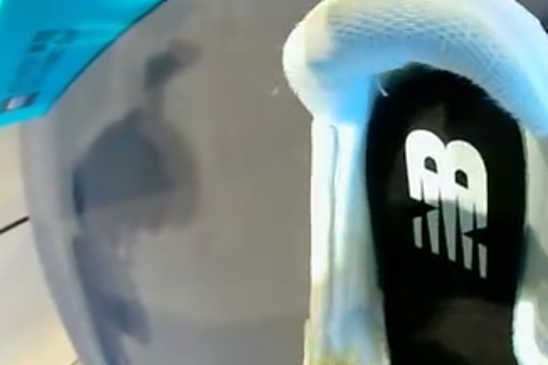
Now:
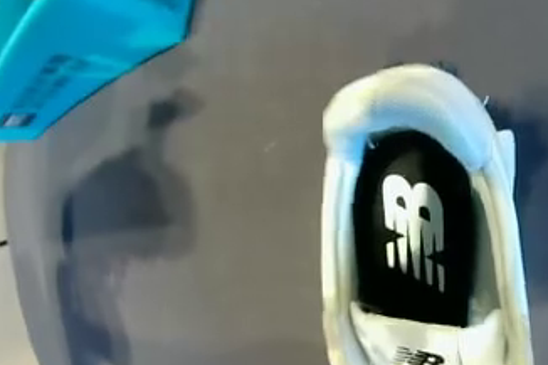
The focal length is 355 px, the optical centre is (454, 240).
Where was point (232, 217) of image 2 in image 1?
[241, 177]
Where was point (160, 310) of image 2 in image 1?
[175, 281]
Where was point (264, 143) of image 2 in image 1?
[271, 89]
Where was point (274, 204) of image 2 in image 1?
[286, 159]
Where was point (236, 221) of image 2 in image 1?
[244, 181]
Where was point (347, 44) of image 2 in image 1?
out of view
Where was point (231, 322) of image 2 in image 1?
[247, 293]
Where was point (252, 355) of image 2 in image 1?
[273, 329]
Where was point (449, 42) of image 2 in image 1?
out of view
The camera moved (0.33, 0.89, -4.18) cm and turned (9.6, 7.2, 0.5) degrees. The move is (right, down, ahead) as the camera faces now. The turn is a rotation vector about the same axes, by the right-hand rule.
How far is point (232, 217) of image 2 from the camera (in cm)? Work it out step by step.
Match in image 1: (241, 177)
Lens distortion: too large to triangulate
Depth by eye ≈ 20.9 cm
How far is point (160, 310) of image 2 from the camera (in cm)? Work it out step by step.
Match in image 1: (175, 281)
Lens distortion: too large to triangulate
Depth by eye ≈ 22.4 cm
